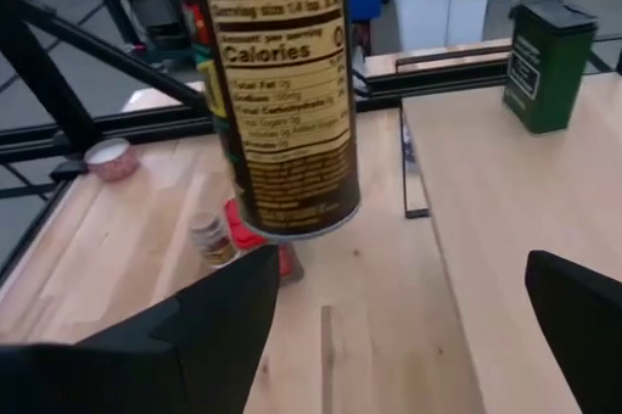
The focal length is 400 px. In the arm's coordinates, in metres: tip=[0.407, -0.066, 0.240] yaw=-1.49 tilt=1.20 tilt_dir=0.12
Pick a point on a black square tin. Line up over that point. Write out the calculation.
Black square tin: at (549, 61)
Where the gripper would land: below the picture
Gap right in the picture ≈ 0.106 m
Gap up in the picture ≈ 0.186 m
Picture right, in the arm's axes = (cos(yaw), sin(yaw)) = (cos(-1.49), sin(-1.49)) = (0.081, -0.997)
Picture up, in the arm's axes = (-sin(yaw), cos(yaw)) = (0.997, 0.081)
Move = gap right × picture right + gap up × picture up = 0.106 × (0.081, -0.997) + 0.186 × (0.997, 0.081) = (0.194, -0.091) m
Target = tip + move = (0.407, -0.066) + (0.194, -0.091) = (0.601, -0.157) m
Distance to move = √(0.194² + (-0.091)²) = 0.214 m
Lined up before the move (within 0.02 m)? 0.214 ≥ 0.02, so no
